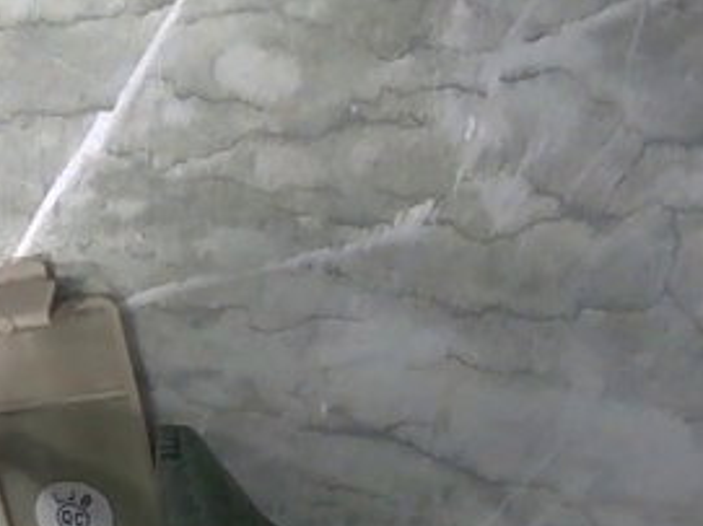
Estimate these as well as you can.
Input: Judging from the image, how far is the spot at [201, 47] from the spot at [164, 27] (inches)? Just the number.
Output: 0.2
Input: Range to the spot at [444, 446] (inches)? Just the number.
Output: 5.9
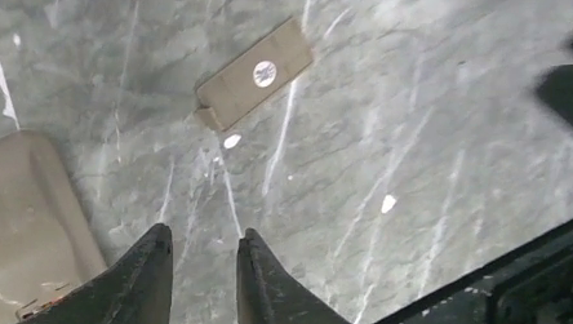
Input: Judging from the image, how far is the spot at [107, 43] from the spot at [272, 92] (inches)? Just the number.
Output: 3.0
Input: Range to the spot at [551, 92] (inches)? Just the number.
Output: 7.0
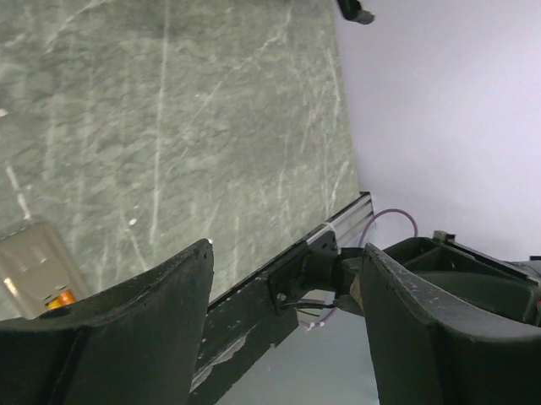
Input: Judging from the image, how far is the spot at [289, 130] from the spot at [84, 82] (inches)? Just the number.
Output: 12.5
Input: Range to the spot at [169, 133] (inches)? Just the number.
Output: 16.7
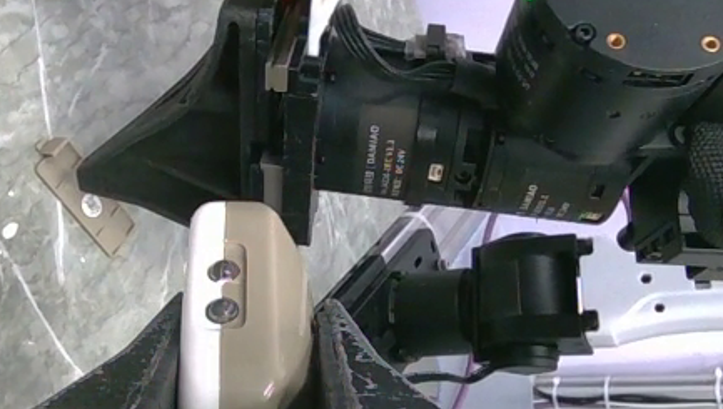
Input: Judging from the image, how far is the spot at [657, 399] from the spot at [449, 348] (inches)? Just the number.
Output: 14.5
Input: Range to the spot at [237, 186] (inches)? Just the number.
Output: 10.7
